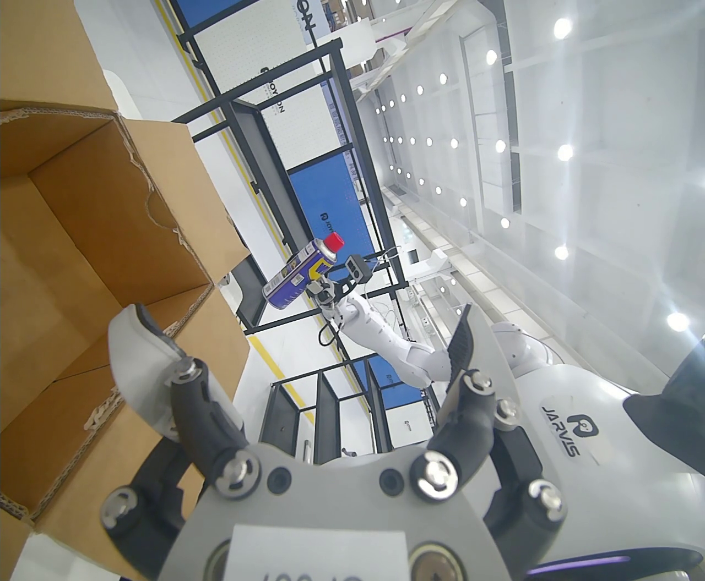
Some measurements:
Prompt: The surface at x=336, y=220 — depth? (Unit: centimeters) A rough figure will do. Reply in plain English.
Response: The estimated depth of the surface at x=336, y=220 from the camera is 307 cm.

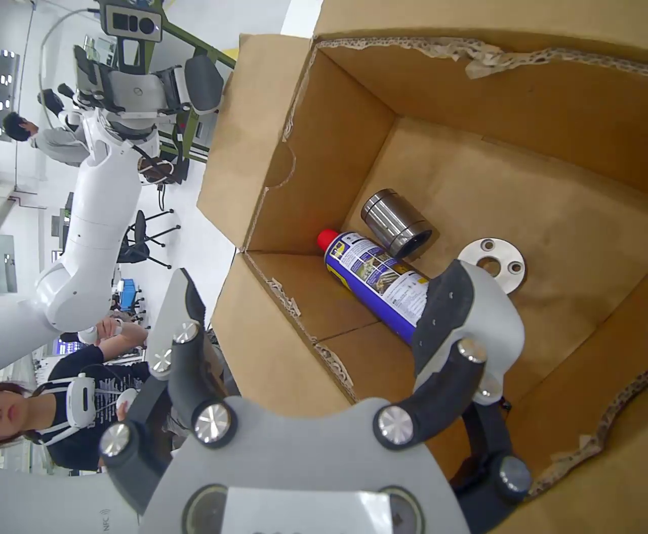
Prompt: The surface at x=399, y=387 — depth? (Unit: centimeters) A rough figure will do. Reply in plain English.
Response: The estimated depth of the surface at x=399, y=387 from the camera is 20 cm.

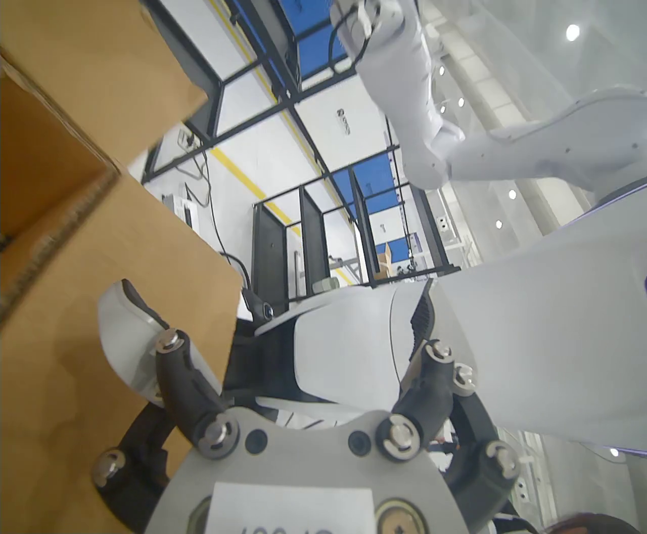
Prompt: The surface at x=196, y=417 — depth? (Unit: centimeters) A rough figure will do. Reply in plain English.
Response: The estimated depth of the surface at x=196, y=417 from the camera is 7 cm.

